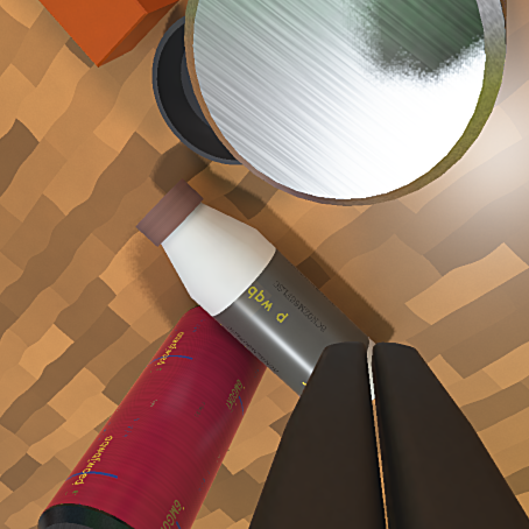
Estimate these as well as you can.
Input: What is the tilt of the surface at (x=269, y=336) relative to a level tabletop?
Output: 12 deg.
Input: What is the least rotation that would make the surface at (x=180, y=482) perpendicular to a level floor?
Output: 0 deg.
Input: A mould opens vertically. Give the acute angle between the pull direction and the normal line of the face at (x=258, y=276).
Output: 54 deg.
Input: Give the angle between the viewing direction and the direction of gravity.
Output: 37 deg.
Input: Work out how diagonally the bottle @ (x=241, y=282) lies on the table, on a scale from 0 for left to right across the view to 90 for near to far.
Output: 41 deg.
